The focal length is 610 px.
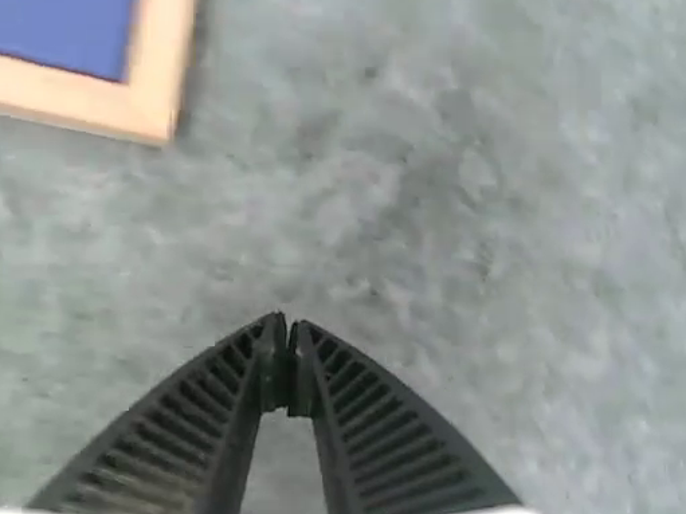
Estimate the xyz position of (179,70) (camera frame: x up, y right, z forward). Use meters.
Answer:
(0.041, -0.036, 0.131)

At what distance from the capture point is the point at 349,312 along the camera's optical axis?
0.15m

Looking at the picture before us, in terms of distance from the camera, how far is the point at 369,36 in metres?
0.15

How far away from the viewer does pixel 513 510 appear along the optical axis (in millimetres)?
79

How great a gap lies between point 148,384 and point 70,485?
0.05 meters

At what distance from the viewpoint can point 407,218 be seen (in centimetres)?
15.4

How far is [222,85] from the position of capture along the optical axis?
14.0 centimetres

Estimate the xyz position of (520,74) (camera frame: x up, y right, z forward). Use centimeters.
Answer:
(5.0, 4.8, 16.7)

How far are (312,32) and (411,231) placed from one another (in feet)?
0.18

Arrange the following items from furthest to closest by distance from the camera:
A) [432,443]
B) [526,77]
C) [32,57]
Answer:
[526,77] → [32,57] → [432,443]

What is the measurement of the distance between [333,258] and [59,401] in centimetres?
6.7

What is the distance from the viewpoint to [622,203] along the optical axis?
17.7 centimetres

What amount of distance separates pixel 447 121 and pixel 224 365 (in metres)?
0.09

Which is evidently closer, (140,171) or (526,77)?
(140,171)

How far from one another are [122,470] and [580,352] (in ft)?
0.42

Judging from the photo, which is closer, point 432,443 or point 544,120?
point 432,443

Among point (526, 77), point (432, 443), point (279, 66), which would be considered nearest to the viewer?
point (432, 443)

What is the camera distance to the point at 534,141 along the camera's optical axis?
0.552 ft

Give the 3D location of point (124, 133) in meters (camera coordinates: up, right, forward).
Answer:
(0.027, -0.047, 0.129)

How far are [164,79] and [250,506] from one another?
0.314 feet

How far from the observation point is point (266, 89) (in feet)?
0.47

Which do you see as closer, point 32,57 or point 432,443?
point 432,443

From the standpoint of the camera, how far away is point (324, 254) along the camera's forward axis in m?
0.15
